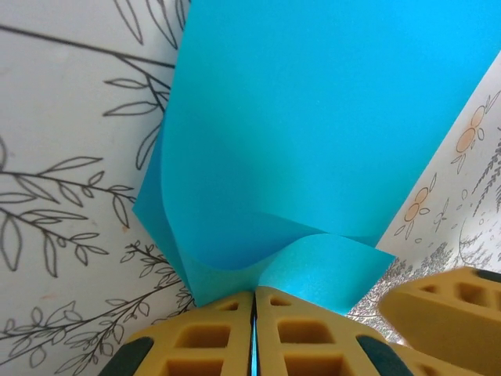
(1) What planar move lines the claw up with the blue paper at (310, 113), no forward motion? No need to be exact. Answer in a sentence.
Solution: The sideways and vertical offset from the gripper's axis to the blue paper at (310, 113) is 1 centimeter to the right and 6 centimeters up.
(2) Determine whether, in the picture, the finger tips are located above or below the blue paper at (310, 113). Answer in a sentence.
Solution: In the picture, the finger tips are below the blue paper at (310, 113).
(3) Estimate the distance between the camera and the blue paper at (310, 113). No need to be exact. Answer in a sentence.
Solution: The blue paper at (310, 113) appears at a camera distance of 7 centimeters.
